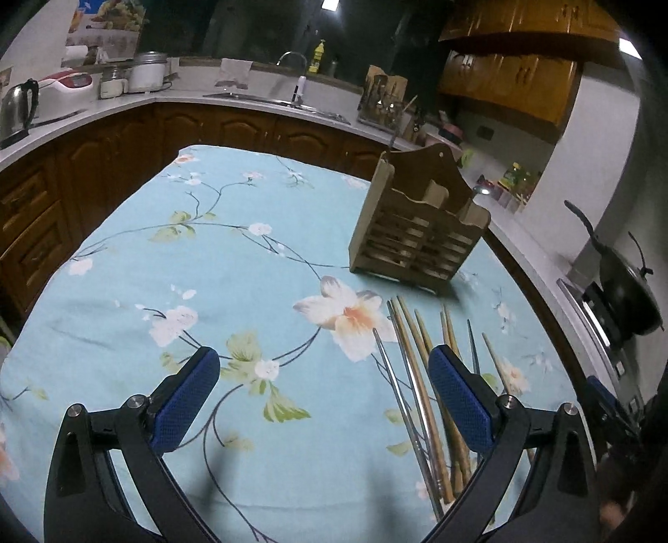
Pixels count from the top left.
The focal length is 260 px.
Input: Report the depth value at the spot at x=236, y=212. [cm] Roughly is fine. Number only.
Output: 35
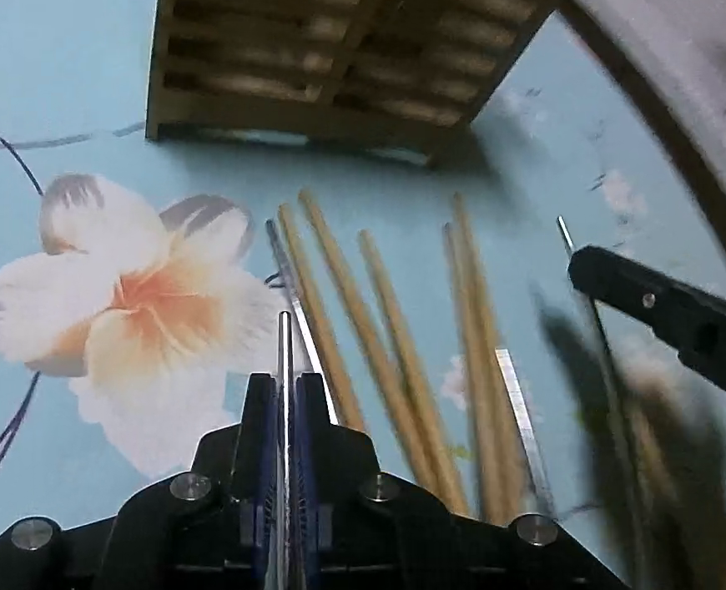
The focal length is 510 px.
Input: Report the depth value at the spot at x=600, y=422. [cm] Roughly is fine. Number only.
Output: 21
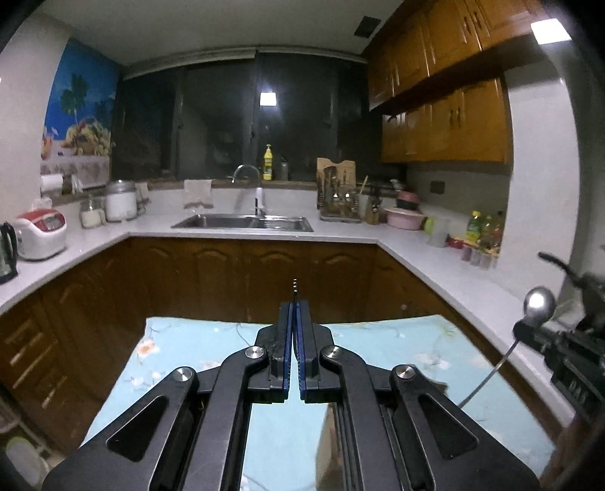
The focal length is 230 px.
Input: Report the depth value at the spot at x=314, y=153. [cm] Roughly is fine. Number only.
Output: 171
